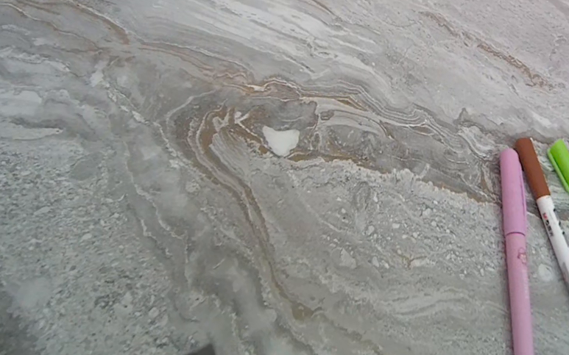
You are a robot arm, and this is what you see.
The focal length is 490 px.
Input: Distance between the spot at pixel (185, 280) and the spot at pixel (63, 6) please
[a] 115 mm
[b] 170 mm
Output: [b] 170 mm
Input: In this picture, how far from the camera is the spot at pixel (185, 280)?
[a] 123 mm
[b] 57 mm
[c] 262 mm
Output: [c] 262 mm
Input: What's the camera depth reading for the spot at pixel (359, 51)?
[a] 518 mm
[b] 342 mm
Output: [b] 342 mm
